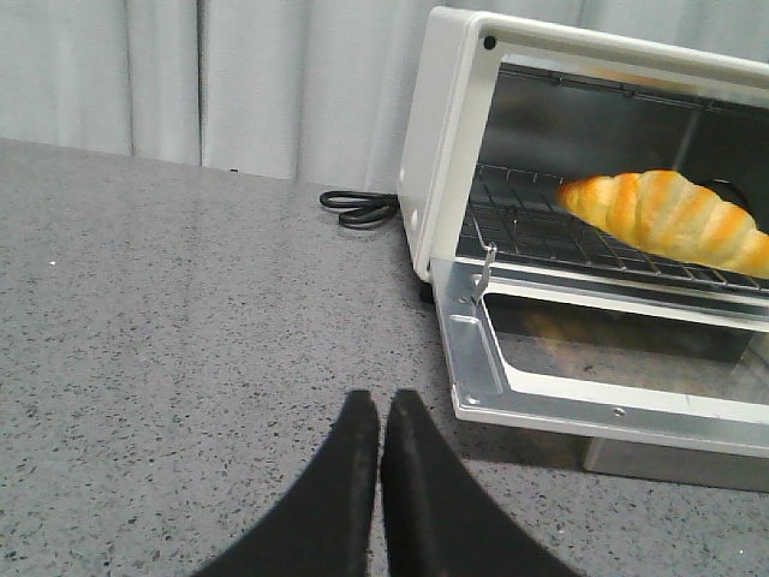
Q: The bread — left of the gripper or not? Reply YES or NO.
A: NO.
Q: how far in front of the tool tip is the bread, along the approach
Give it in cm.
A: Around 27.2 cm.
